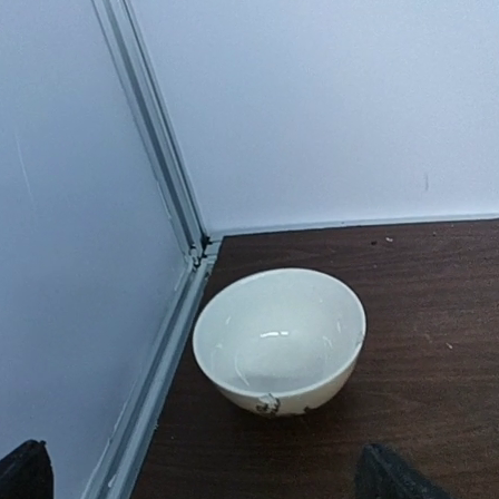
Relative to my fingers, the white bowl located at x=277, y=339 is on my right.
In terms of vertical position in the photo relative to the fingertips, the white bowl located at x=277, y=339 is further up.
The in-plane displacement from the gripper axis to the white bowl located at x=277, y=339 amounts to 6 cm to the right and 8 cm down.
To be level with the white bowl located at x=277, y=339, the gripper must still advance 18 cm.
